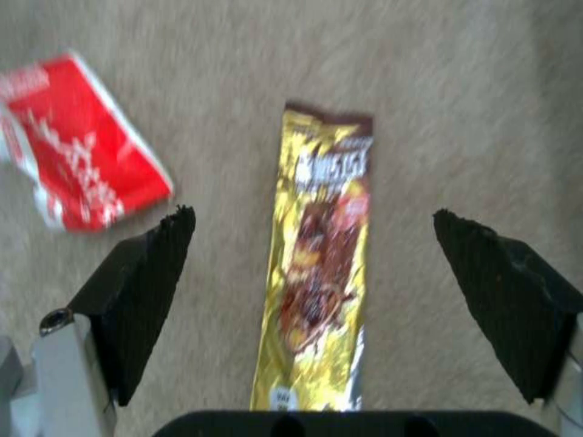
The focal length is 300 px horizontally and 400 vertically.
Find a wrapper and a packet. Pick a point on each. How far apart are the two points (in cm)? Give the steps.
Wrapper: at (79, 169), depth ≈ 23.0 cm
Packet: at (322, 261), depth ≈ 22.3 cm
Difference across the image ≈ 19.7 cm
Depth difference = 23.0 − 22.3 = 0.7 cm
Total distance = √(difference across the image² + depth difference²) = √(19.7² + 0.7²) = 19.7 cm
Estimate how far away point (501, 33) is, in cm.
26.3
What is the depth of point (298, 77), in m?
0.271
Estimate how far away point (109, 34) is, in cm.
30.1
